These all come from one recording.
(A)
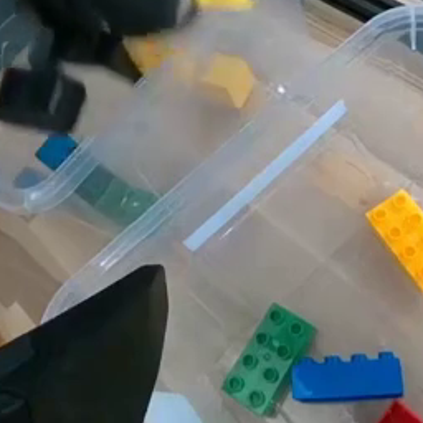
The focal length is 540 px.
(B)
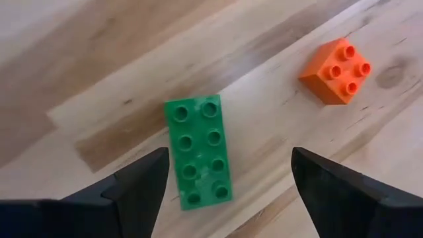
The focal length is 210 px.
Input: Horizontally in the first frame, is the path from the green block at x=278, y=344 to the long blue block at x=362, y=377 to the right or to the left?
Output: right
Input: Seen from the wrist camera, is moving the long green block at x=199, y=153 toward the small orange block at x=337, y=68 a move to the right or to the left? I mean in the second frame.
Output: right
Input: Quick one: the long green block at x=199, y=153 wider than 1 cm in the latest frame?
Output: yes
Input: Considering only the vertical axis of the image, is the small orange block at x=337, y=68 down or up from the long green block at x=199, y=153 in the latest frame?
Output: up
